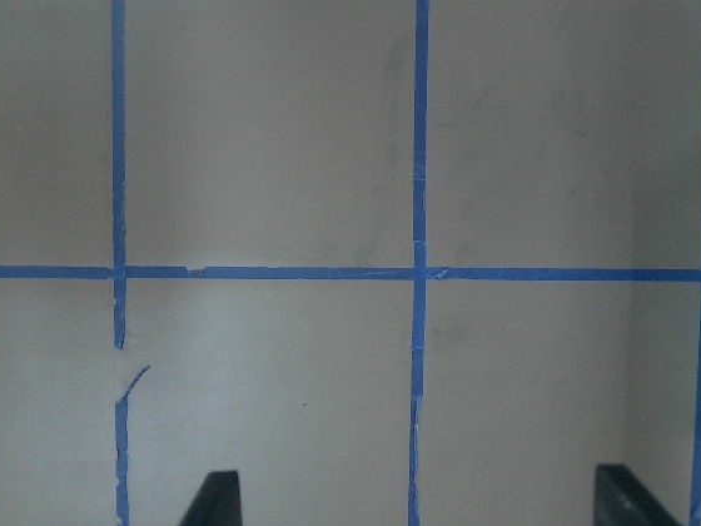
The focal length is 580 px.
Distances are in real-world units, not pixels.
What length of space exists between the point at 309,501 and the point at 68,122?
1.215ft

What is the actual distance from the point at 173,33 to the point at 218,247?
0.175 meters

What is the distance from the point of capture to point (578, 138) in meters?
0.463

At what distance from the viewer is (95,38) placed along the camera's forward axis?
47.4 centimetres

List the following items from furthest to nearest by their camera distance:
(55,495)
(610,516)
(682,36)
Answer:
(55,495), (682,36), (610,516)

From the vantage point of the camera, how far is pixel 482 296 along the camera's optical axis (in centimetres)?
47.3

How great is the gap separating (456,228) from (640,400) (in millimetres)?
211

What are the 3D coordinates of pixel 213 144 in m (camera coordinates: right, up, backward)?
(-0.111, 0.096, -0.475)

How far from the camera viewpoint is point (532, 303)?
472 millimetres

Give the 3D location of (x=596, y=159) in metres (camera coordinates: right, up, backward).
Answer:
(0.200, 0.084, -0.463)

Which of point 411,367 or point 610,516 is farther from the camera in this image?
point 411,367

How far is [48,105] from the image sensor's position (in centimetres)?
47.9

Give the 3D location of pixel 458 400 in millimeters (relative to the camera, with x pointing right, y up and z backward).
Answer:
(90, -114, -479)

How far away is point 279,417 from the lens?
1.592ft

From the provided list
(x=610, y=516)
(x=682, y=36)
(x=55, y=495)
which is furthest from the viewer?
(x=55, y=495)

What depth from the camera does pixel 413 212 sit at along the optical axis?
47.2 cm

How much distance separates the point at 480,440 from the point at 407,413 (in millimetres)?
65

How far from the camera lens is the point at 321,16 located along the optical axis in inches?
18.35

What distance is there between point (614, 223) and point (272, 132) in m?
0.289

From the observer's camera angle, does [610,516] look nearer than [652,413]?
Yes

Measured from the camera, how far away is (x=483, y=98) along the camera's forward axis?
46.5 cm

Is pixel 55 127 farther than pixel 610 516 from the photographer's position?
Yes

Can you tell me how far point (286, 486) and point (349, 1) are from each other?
0.401m
